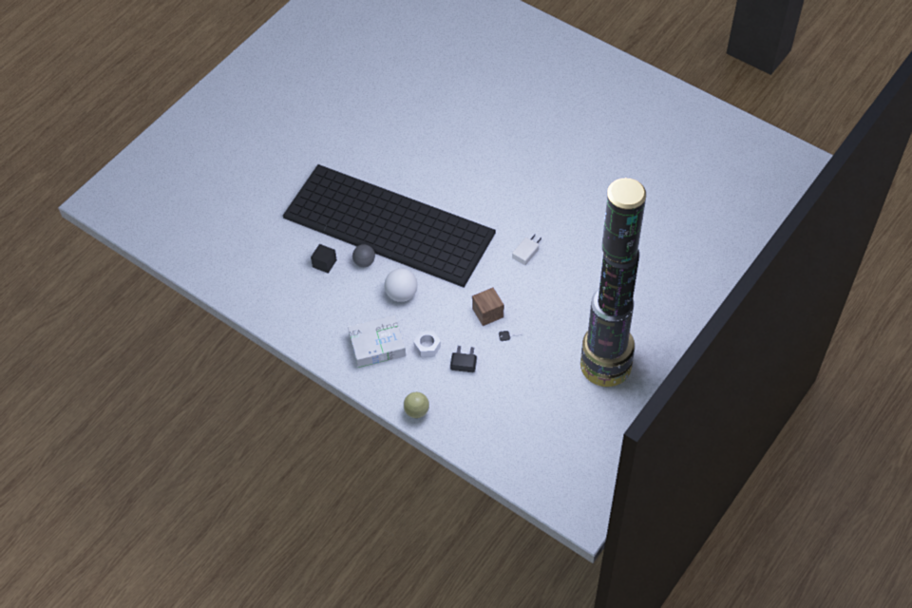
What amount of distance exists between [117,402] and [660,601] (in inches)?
49.95

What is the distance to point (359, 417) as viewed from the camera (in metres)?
3.020

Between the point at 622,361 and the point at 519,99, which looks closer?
the point at 622,361

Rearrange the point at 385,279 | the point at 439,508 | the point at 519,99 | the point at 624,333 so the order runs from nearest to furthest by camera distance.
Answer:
1. the point at 624,333
2. the point at 385,279
3. the point at 519,99
4. the point at 439,508

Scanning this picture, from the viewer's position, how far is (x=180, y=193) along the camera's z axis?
247.6 cm

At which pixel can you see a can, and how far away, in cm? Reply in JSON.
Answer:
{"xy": [607, 332], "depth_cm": 210.8}

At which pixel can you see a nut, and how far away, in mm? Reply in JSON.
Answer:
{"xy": [428, 350], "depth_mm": 2254}

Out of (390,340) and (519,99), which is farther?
(519,99)

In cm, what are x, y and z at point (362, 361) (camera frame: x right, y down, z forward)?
(-15.4, 9.5, 224.7)

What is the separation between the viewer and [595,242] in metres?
2.395

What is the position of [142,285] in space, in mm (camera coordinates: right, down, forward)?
(-741, -44, 3231)

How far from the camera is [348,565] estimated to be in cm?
282.5

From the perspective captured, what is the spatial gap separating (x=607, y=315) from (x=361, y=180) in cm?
60.6

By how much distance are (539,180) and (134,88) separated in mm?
1527

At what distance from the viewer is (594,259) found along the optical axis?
93.50 inches

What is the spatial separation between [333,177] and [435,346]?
0.410 m

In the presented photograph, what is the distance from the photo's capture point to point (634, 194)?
1.869 meters

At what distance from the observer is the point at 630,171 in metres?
2.483

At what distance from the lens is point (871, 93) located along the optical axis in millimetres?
3521
